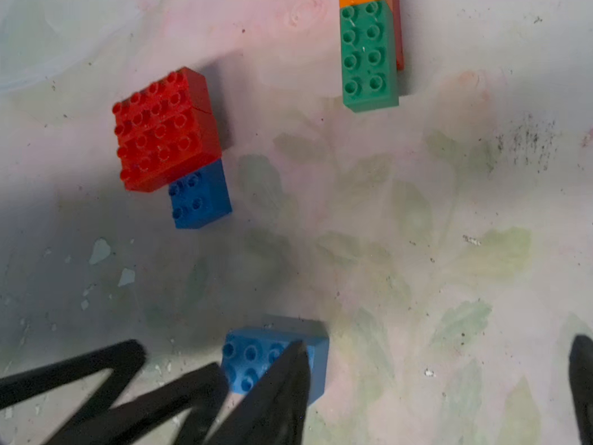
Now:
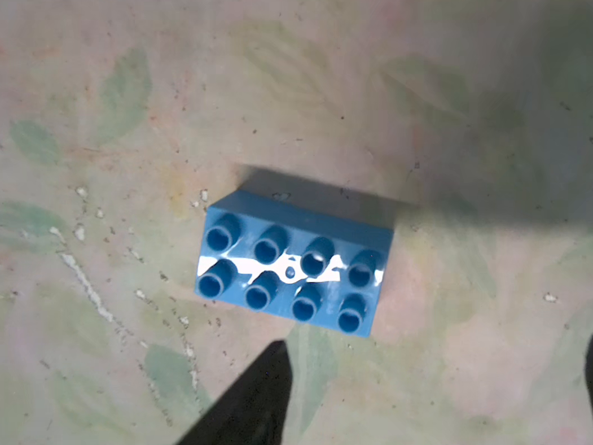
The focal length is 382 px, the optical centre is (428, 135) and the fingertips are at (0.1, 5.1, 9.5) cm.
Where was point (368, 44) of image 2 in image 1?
[308, 231]
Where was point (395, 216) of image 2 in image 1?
[329, 328]
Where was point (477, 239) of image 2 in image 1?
[377, 336]
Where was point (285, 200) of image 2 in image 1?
[270, 328]
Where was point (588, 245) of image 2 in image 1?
[445, 330]
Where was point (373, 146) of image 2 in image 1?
[314, 286]
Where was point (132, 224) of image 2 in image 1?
[194, 356]
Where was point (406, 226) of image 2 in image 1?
[335, 334]
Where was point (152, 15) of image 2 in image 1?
[210, 238]
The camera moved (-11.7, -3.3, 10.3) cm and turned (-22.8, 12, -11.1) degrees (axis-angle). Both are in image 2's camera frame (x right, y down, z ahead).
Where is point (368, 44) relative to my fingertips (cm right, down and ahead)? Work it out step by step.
In image 1: (308, 231)
Lens distortion: small
Without the rotation = (308, 231) rotated by (22.8, -12, 11.1) degrees = (211, 43)
Parallax in x = 211 - 368 = -157 px
Pixels from centre = 211 - 428 = -217 px
Depth = (focal length * move right - pixels from centre * move ahead) / parallax = (382 * (-11.7) - (-217) * 10.3) / (-157) = (-4469.4 - (-2235.1)) / (-157) = -2234.3 / (-157) = 14.2 cm
Right of the camera: about -2.3 cm
Down from the camera: about -3.1 cm
Offset = (right, down, depth) - fingertips = (-2.3, -3.1, 14.2) - (0.1, 5.1, 9.5) = (-2.4, -8.2, 4.7) cm
Between the fingers? no
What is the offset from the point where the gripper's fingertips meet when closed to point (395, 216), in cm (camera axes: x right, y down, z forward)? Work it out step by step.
In image 1: (329, 328)
Lens distortion: small
Without the rotation = (329, 328) rotated by (22.8, -12, 11.1) degrees = (231, 141)
Parallax in x = 231 - 395 = -164 px
Pixels from centre = 231 - 428 = -197 px
Depth = (focal length * move right - pixels from centre * move ahead) / parallax = (382 * (-11.7) - (-197) * 10.3) / (-164) = (-4469.4 - (-2029.1)) / (-164) = -2440.3 / (-164) = 14.9 cm
Right of the camera: about -1.3 cm
Down from the camera: about 2.9 cm
Offset = (right, down, depth) - fingertips = (-1.3, 2.9, 14.9) - (0.1, 5.1, 9.5) = (-1.4, -2.2, 5.4) cm
Between the fingers? no
